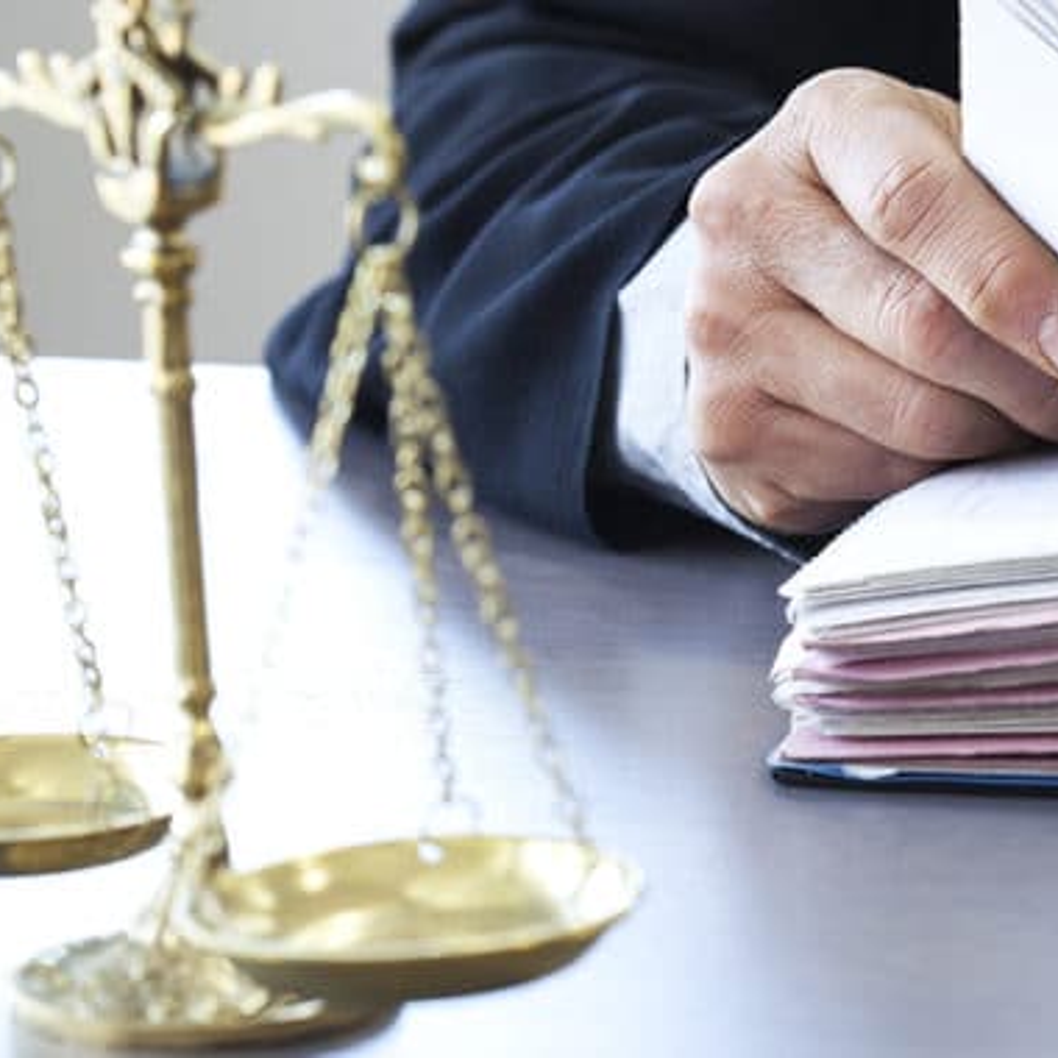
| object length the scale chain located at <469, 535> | 10.6 cm |
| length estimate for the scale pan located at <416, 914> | 8.2 cm |
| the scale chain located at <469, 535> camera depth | 72.4 cm |
